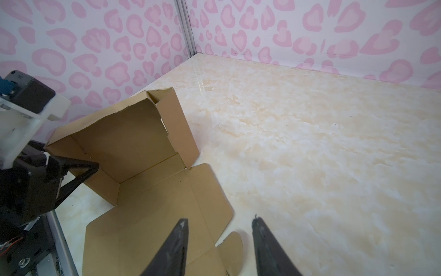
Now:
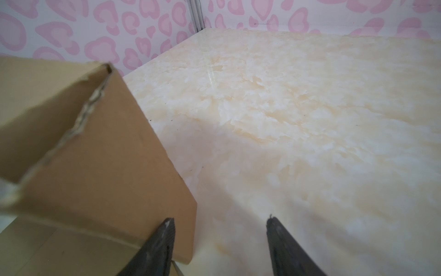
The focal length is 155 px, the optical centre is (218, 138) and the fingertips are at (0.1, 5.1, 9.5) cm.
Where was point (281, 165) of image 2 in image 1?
[246, 147]
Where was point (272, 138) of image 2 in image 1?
[242, 134]
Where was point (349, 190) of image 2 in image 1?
[277, 156]
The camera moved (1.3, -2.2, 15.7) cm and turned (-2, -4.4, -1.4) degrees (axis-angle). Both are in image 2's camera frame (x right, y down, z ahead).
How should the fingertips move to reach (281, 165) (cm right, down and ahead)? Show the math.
Same point in image 1: (246, 147)
Lens distortion: small
Without the rotation = (246, 147) rotated by (2, 4.4, 1.4) degrees = (258, 143)
Shift in x = 258 - 281 = -23 px
Pixels from centre = 258 - 218 = 40 px
Depth = (focal length * move right - pixels from centre * move ahead) / shift = (155 * 1.3 - 40 * 15.7) / (-23) = (201.5 - 628) / (-23) = -426.5 / (-23) = 18.5 cm
Right of the camera: about 7.5 cm
Down from the camera: about 3.0 cm
From the fingertips = (right, down, depth) - fingertips = (7.5, 3.0, 18.5) - (0.1, 5.1, 9.5) = (7.4, -2.1, 9.0) cm
If I closed now, would that point be between the fingertips? no
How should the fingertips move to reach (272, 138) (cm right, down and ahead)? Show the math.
Same point in image 1: (242, 134)
Lens distortion: small
Without the rotation = (242, 134) rotated by (2, 4.4, 1.4) degrees = (255, 129)
Shift in x = 255 - 272 = -17 px
Pixels from centre = 255 - 218 = 37 px
Depth = (focal length * move right - pixels from centre * move ahead) / shift = (155 * 1.3 - 37 * 15.7) / (-17) = (201.5 - 580.9) / (-17) = -379.4 / (-17) = 22.3 cm
Right of the camera = (x - centre x) * depth / focal length = (272 - 218) * 22.3 / 155 = 7.8 cm
Down from the camera = (y - centre y) * depth / focal length = (138 - 138) * 22.3 / 155 = 0.0 cm
From the fingertips = (right, down, depth) - fingertips = (7.8, 0.0, 22.3) - (0.1, 5.1, 9.5) = (7.7, -5.1, 12.8) cm
If I closed now, would that point be between the fingertips? no
